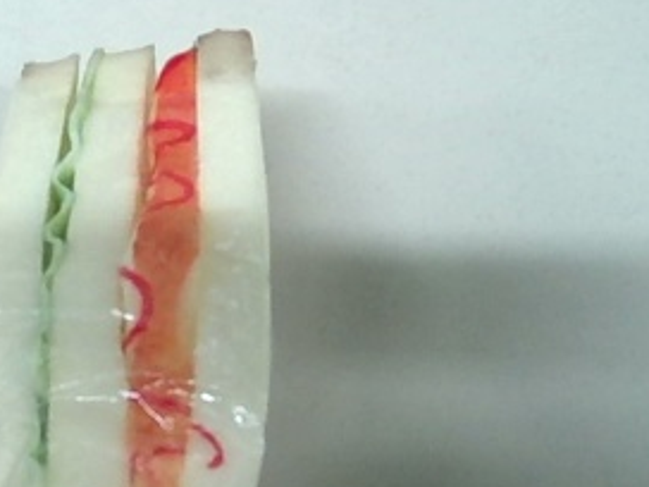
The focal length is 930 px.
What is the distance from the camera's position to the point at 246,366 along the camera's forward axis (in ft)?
0.456

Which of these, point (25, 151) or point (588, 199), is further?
point (588, 199)

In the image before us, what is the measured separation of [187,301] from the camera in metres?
0.139

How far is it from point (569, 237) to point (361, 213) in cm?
5.4

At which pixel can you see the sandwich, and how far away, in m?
(122, 409), 0.129 m

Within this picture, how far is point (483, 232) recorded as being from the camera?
0.249 metres

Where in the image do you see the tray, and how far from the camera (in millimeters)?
(604,194), 250 millimeters

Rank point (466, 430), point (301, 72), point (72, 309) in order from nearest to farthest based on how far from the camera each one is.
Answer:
point (72, 309) → point (301, 72) → point (466, 430)

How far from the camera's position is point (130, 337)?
0.134 meters

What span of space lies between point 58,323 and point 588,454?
176mm

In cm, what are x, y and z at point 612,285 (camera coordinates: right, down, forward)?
(7.4, 1.1, 25.5)

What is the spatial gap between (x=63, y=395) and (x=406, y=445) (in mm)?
146

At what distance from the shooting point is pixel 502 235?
25.0 cm

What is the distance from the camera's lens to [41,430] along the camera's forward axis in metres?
0.127

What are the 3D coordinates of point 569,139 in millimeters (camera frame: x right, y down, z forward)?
(60, -26, 247)

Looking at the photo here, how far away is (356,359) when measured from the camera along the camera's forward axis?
9.91 inches

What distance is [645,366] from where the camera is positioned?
26.0cm

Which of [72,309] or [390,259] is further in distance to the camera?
[390,259]

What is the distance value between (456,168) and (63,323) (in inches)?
5.34
